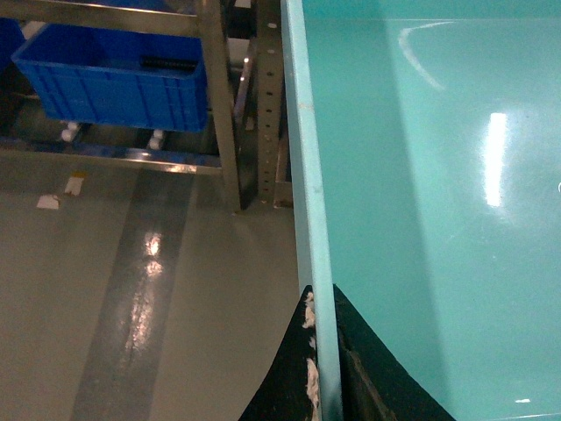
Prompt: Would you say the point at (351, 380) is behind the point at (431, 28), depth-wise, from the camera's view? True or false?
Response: false

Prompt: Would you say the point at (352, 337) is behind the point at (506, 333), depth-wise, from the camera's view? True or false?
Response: false

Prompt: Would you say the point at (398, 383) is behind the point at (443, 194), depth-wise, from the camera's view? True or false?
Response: false

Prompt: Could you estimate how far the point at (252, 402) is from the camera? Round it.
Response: 0.06m

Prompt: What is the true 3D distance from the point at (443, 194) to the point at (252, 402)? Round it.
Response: 0.15m

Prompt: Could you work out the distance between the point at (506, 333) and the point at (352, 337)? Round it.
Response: 0.13m

